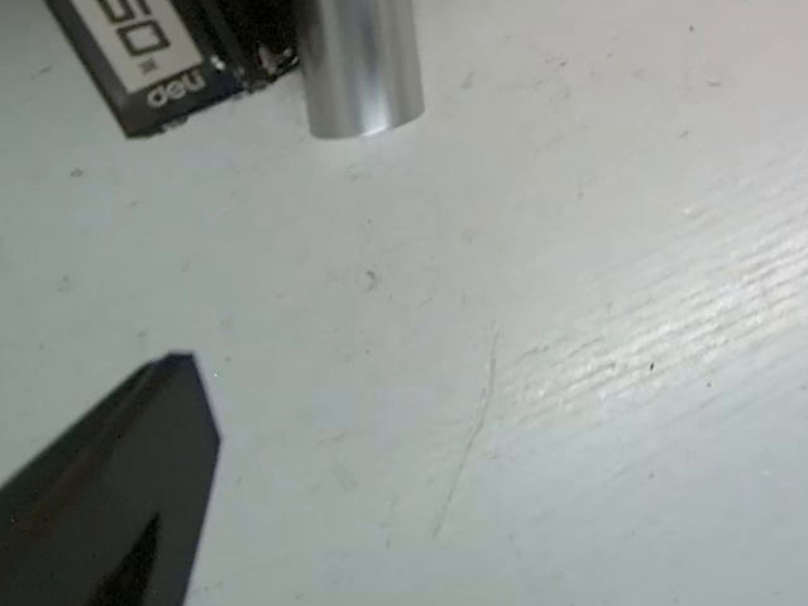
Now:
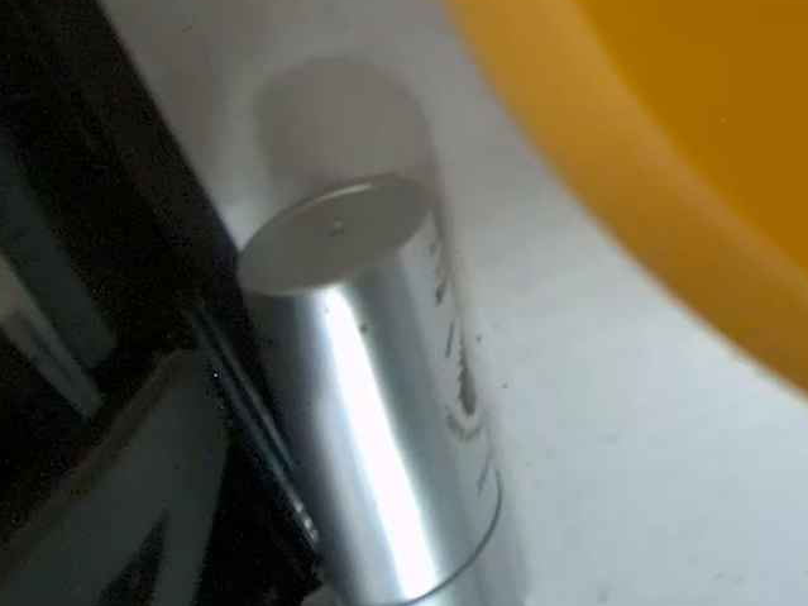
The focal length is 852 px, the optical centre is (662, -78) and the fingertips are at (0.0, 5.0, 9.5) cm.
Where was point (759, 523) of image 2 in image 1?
[575, 13]
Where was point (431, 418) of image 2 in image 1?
out of view
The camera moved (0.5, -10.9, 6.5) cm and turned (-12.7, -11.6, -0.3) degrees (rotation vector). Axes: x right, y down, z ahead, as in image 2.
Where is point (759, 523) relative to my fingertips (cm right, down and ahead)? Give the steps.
In image 1: (575, 13)
Lens distortion: small
Corrected for the turn = (575, 13) rotated by (12.7, 11.6, 0.3) degrees = (749, -177)
Disparity in y = -177 − 523 = -700 px
Pixels from centre = -177 − (-78) = -99 px
Depth = (focal length × move down − pixels from centre × move ahead) ÷ disparity = (852 × (-10.9) − (-99) × 6.5) ÷ (-700) = (-9286.8 − (-643.5)) ÷ (-700) = -8643.3 ÷ (-700) = 12.3 cm
Right of the camera ≈ 1.4 cm
Down from the camera ≈ 8.1 cm
Offset = (right, down, depth) − fingertips = (1.4, 8.1, 12.3) − (0.0, 5.0, 9.5) = (1.4, 3.1, 2.8) cm
If I closed now, would that point be between the fingertips? no
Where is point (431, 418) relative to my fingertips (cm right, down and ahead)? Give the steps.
In image 1: out of view, so can't triangulate
Estimated depth ≈ 10.6 cm
Right of the camera ≈ -2.9 cm
Down from the camera ≈ 5.8 cm
Offset = (right, down, depth) − fingertips = (-2.9, 5.8, 10.6) − (0.0, 5.0, 9.5) = (-2.9, 0.8, 1.1) cm
If I closed now, would that point be between the fingertips? maybe
